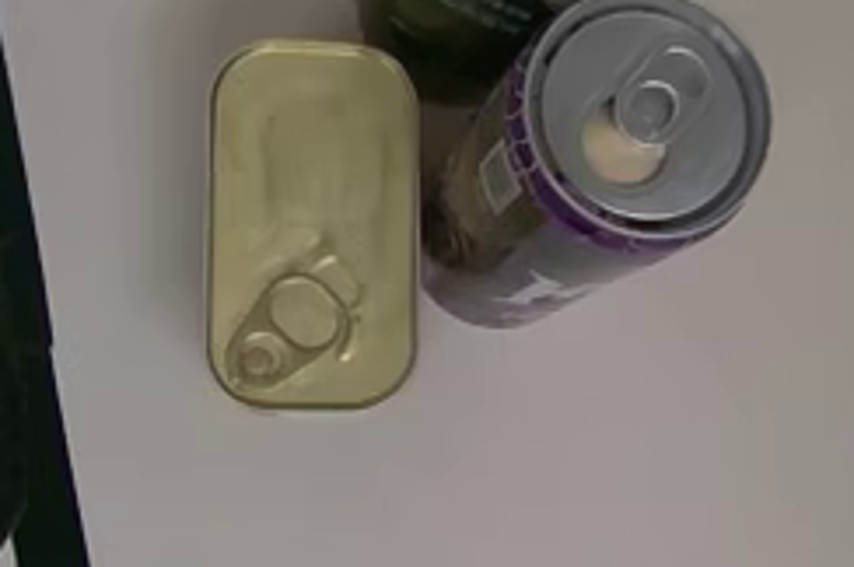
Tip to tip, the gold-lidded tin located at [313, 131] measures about 98 mm.
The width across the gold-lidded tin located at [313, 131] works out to 53 mm.
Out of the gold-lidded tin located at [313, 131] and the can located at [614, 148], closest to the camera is the can.
